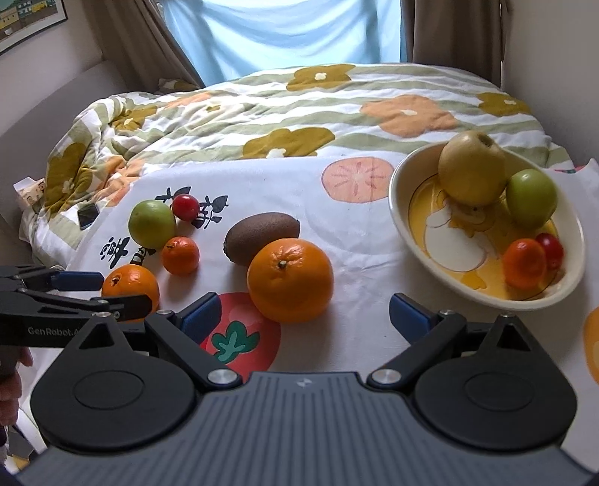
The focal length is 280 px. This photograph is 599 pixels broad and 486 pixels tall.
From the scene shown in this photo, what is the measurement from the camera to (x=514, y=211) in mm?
196

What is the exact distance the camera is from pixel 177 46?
1.247 m

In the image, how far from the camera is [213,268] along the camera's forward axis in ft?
0.809

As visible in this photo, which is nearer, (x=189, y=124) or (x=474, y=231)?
(x=474, y=231)

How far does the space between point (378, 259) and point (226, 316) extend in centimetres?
13.2

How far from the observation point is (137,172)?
82.3 centimetres

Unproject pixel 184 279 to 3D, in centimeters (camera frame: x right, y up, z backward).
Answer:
(-11.1, -4.5, -24.3)

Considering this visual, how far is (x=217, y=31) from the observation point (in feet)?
4.046

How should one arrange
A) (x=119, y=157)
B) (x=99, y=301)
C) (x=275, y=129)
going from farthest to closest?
(x=119, y=157)
(x=275, y=129)
(x=99, y=301)

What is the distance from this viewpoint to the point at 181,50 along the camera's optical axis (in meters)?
1.270

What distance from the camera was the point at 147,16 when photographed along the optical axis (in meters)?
1.021

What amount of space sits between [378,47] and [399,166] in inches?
55.26

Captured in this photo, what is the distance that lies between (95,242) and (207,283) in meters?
0.209

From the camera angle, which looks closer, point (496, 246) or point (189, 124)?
point (496, 246)

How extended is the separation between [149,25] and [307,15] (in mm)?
893

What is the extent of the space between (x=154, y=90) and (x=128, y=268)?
1722 mm

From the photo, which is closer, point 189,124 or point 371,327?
point 371,327

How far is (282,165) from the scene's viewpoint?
1.104 feet

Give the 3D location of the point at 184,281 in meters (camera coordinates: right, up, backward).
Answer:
(-0.110, -0.047, -0.241)

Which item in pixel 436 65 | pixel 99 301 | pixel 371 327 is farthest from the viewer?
pixel 436 65

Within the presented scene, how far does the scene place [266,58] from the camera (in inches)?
52.99

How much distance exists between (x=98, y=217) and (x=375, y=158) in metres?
0.385

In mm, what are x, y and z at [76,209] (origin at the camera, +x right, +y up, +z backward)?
(-780, 75, -724)
